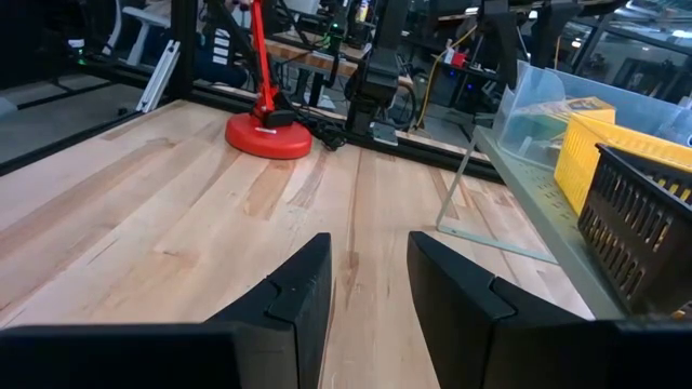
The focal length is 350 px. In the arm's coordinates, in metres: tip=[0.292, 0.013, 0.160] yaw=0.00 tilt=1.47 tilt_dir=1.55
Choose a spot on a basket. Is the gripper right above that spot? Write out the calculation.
Basket: pixel (635, 220)
Going straight down, the gripper lands: below the picture
Offset right in the picture ≈ 0.130 m
Offset up in the picture ≈ 0.053 m
Picture right, in the arm's axes = (cos(yaw), sin(yaw)) = (cos(0.00), sin(0.00)) = (1.000, 0.000)
Picture up, in the arm's axes = (-sin(yaw), cos(yaw)) = (0.000, 1.000)
Move = offset right × picture right + offset up × picture up = 0.130 × (1.000, 0.000) + 0.053 × (0.000, 1.000) = (0.130, 0.053) m
New position = tip + move = (0.292, 0.013) + (0.130, 0.053) = (0.422, 0.066) m
Length of the move = √(0.130² + 0.053²) = 0.140 m
Lined up (within 0.02 m)? 0.140 ≥ 0.02, so no
